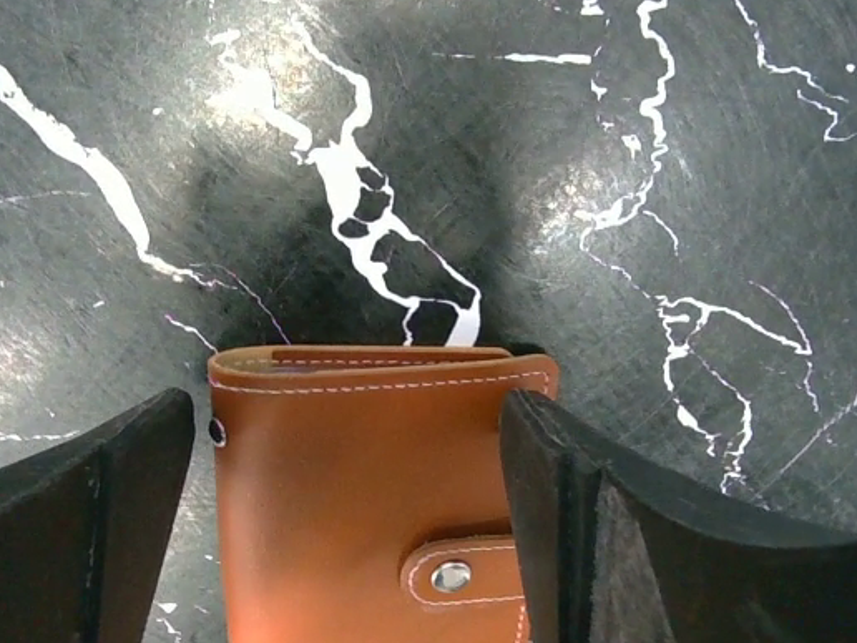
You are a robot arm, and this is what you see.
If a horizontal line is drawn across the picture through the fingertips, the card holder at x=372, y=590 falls below it.
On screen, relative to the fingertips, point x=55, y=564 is lower.
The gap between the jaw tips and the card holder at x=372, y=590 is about 0.048 meters.
